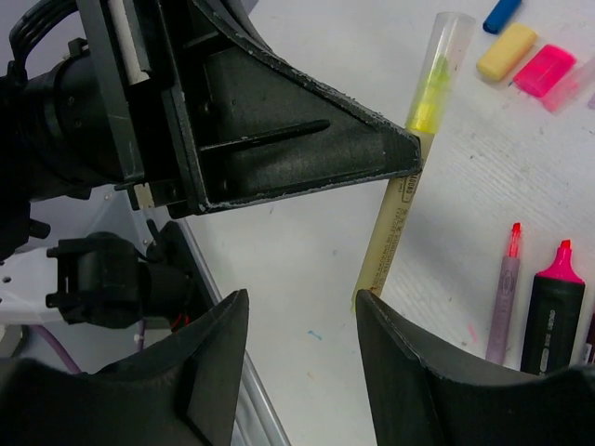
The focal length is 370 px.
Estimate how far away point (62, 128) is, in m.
0.15
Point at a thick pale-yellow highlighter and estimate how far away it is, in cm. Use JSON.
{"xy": [515, 42], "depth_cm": 27.2}
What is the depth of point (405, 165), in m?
0.13
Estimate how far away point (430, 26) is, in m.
0.33
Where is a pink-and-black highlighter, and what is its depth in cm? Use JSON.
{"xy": [559, 290], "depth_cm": 22.8}
